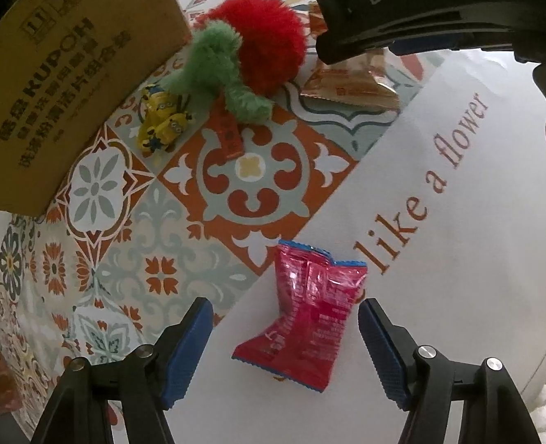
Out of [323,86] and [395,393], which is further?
[323,86]

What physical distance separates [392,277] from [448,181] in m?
0.082

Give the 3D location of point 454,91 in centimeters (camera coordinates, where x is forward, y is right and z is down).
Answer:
(15.6, 15.5, -11.8)

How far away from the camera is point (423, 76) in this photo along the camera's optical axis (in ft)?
0.528

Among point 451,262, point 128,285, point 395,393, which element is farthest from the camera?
point 128,285

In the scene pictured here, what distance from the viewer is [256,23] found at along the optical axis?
4.71 inches

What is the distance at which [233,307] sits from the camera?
0.153 metres

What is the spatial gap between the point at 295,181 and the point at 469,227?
0.131 m

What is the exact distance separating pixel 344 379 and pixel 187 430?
134 millimetres

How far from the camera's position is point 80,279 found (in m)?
0.170

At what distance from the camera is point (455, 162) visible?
149 millimetres

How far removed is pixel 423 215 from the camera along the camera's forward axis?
0.482 feet

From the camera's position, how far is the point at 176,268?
0.527 feet

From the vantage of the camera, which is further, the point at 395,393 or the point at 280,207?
the point at 280,207

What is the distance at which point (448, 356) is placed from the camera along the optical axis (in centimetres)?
13.0

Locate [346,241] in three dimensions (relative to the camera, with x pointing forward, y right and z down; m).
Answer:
(0.151, 0.045, 0.012)

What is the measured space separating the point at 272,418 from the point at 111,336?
142 millimetres

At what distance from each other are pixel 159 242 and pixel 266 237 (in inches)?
3.01

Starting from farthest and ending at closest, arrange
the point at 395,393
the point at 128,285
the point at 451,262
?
the point at 128,285
the point at 451,262
the point at 395,393

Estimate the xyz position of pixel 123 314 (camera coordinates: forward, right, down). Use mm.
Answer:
(161, -116, 69)

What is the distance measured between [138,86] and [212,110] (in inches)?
3.47

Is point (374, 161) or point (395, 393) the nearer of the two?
point (395, 393)

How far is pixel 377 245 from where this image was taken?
148 millimetres
